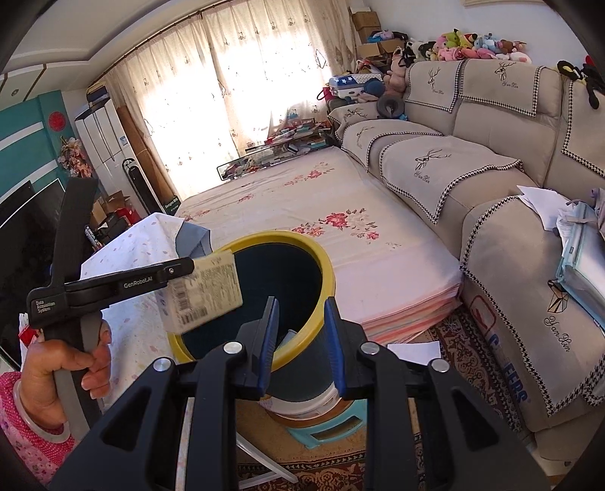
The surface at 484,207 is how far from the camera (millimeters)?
552
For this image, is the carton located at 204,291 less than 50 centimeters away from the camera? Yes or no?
yes
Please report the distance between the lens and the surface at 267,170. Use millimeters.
2186
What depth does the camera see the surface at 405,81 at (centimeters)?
149.3
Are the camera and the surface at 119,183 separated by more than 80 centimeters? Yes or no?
yes
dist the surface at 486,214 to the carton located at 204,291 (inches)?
29.0
